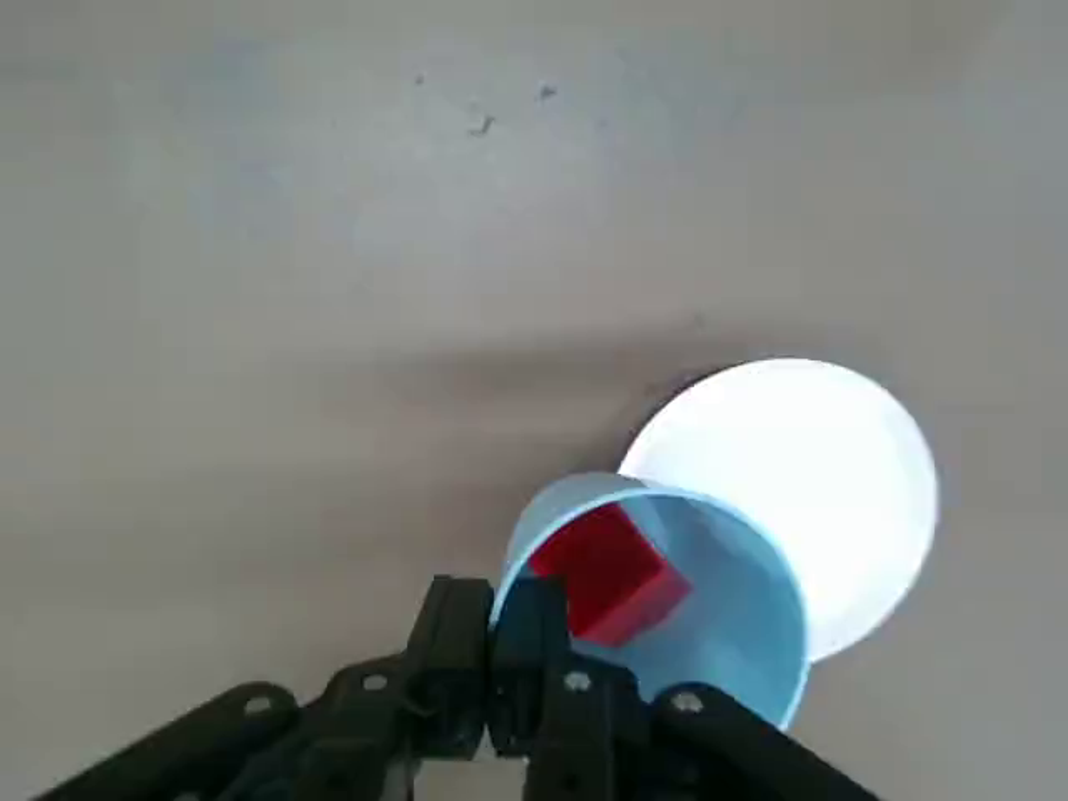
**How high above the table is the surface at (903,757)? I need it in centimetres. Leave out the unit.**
0.0

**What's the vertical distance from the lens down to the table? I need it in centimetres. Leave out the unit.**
34.0

